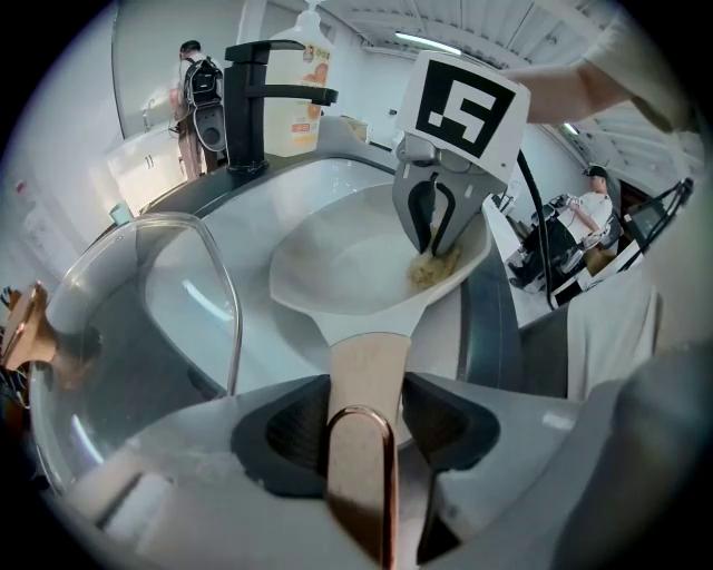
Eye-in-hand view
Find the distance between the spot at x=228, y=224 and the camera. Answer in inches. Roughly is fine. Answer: 7 inches.
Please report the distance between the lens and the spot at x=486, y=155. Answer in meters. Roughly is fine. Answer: 0.07 meters.
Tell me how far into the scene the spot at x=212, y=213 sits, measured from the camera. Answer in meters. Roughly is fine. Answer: 0.15 meters.
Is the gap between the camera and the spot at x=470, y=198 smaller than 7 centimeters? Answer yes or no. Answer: No.
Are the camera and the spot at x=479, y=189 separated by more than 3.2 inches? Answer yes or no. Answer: Yes.
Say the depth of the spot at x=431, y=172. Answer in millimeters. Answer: 125 millimeters.
